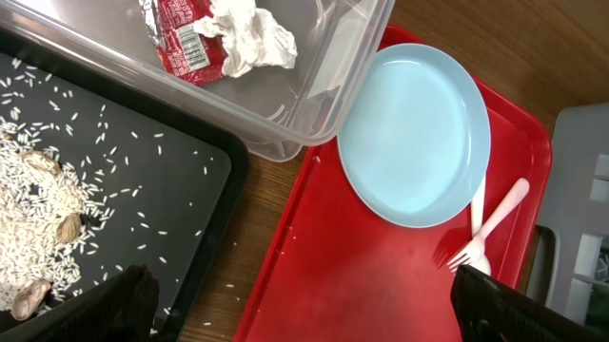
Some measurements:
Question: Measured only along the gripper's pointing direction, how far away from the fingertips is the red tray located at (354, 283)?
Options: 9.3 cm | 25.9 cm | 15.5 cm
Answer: 15.5 cm

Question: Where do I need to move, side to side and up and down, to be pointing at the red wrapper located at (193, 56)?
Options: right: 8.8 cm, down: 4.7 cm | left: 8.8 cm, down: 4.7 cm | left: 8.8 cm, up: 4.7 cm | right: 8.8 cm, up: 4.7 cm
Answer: left: 8.8 cm, up: 4.7 cm

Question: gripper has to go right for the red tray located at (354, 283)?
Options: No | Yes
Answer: Yes

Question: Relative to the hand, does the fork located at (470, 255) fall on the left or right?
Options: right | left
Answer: right

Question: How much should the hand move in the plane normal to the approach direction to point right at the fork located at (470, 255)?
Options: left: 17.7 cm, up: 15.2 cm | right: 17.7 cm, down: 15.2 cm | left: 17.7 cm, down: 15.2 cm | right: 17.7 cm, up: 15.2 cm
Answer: right: 17.7 cm, down: 15.2 cm

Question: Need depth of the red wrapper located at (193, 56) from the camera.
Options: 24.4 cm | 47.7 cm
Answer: 24.4 cm

